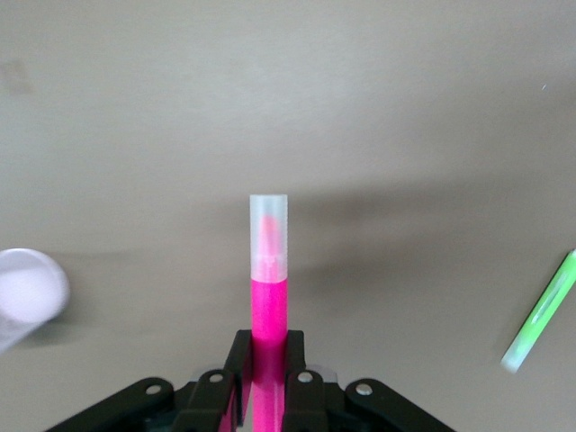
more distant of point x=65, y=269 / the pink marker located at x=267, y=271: point x=65, y=269
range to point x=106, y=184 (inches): 13
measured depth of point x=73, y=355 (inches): 15
